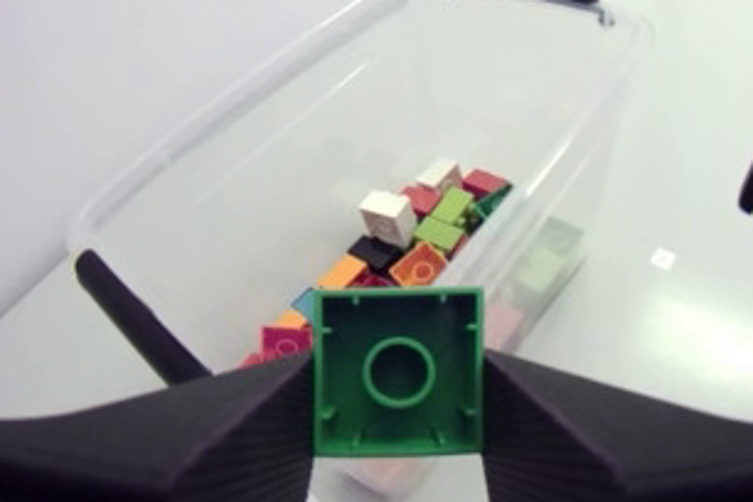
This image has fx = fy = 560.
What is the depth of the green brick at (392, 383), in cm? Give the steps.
Physical size ≈ 3.2 cm
Endpoints: (392, 289), (392, 456)
Apparent size = 456 - 289 = 167 px
Distance = focal length * physical size / apparent size = 560 * 3.2 / 167 = 10.7 cm
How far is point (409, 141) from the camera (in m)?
0.41
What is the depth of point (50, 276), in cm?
49.1
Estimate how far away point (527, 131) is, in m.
0.38
